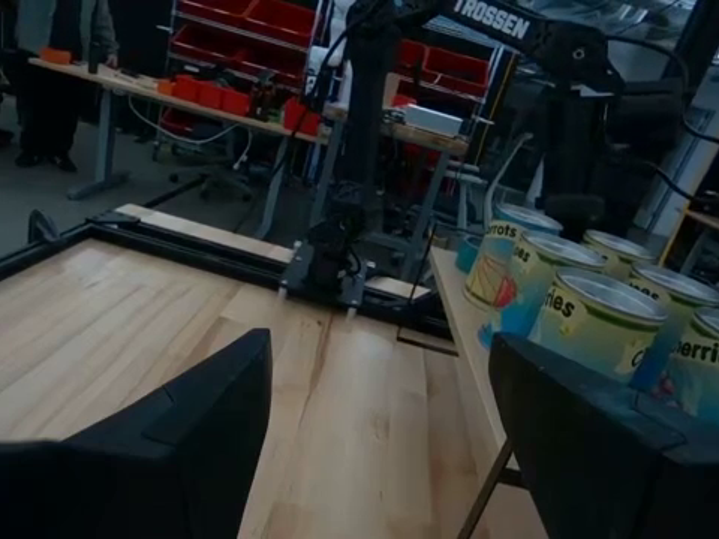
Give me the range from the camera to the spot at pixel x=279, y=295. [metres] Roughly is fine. Approx. 0.78 metres
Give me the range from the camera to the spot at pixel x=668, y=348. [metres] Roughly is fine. Approx. 0.37 metres
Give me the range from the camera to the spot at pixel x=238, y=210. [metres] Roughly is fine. Approx. 3.62 metres
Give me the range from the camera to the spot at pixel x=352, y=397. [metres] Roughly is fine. Approx. 0.58 metres
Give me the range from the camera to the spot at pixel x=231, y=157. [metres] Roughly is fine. Approx. 4.23 metres
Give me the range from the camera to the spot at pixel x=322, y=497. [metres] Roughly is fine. Approx. 0.43 metres
